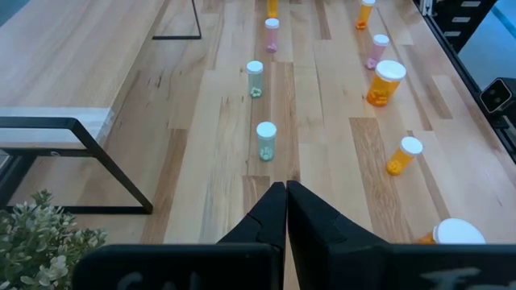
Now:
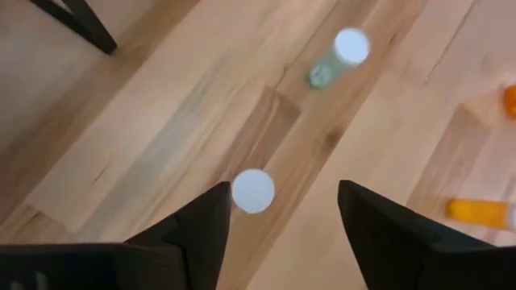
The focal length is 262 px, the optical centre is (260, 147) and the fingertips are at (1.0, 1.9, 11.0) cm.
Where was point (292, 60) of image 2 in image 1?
[247, 157]
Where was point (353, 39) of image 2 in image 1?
[265, 126]
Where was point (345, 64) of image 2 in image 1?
[270, 138]
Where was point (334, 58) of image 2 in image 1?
[265, 141]
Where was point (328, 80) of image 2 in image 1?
[271, 151]
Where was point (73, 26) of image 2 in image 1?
[132, 211]
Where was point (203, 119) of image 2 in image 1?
[220, 213]
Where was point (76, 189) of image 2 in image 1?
out of view
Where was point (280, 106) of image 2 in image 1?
[256, 181]
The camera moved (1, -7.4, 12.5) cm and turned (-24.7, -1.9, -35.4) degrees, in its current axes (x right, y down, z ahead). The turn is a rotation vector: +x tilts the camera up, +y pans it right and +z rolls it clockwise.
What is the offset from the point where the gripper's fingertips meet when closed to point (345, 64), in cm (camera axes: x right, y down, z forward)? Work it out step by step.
In image 1: (270, 138)
Lens distortion: small
With the camera's turn undone = (270, 138) rotated by (24.7, 1.9, 35.4) degrees = (320, 35)
Disparity in y = 35 - 64 = -29 px
Pixels from centre = 35 - 147 = -112 px
Depth = (focal length × move down - pixels from centre × move ahead) / disparity = (262 × (-7.4) - (-112) × 12.5) / (-29) = (-1938.8 - (-1400)) / (-29) = -538.8 / (-29) = 18.6 cm
Right of the camera = (x - centre x) × depth / focal length = (345 - 260) × 18.6 / 262 = 6.0 cm
Down from the camera = (y - centre y) × depth / focal length = (64 - 147) × 18.6 / 262 = -5.9 cm
Offset = (right, down, depth) - fingertips = (6.0, -5.9, 18.6) - (1.0, 1.9, 11.0) = (5.0, -7.8, 7.6) cm
Between the fingers? no
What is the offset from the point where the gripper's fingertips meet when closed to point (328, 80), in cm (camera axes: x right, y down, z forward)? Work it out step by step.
In image 1: (271, 151)
Lens distortion: small
With the camera's turn undone = (271, 151) rotated by (24.7, 1.9, 35.4) degrees = (312, 48)
Disparity in y = 48 - 80 = -32 px
Pixels from centre = 48 - 147 = -99 px
Depth = (focal length × move down - pixels from centre × move ahead) / disparity = (262 × (-7.4) - (-99) × 12.5) / (-32) = (-1938.8 - (-1237.5)) / (-32) = -701.3 / (-32) = 21.9 cm
Right of the camera = (x - centre x) × depth / focal length = (328 - 260) × 21.9 / 262 = 5.7 cm
Down from the camera = (y - centre y) × depth / focal length = (80 - 147) × 21.9 / 262 = -5.6 cm
Offset = (right, down, depth) - fingertips = (5.7, -5.6, 21.9) - (1.0, 1.9, 11.0) = (4.7, -7.5, 10.9) cm
Between the fingers? no
